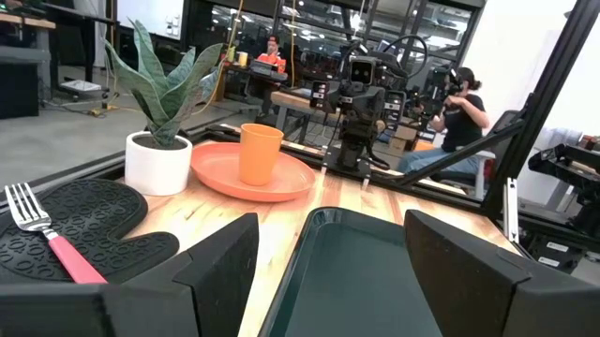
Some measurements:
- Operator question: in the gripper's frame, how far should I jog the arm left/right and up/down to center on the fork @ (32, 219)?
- 30.0 cm to the left / 10.2 cm down.
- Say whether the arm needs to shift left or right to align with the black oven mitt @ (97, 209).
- Left.
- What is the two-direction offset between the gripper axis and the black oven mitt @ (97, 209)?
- 26.6 cm to the left / 11.5 cm down.
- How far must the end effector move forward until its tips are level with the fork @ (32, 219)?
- 18.7 cm.
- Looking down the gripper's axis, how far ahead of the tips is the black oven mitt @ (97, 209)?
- 23.7 cm.
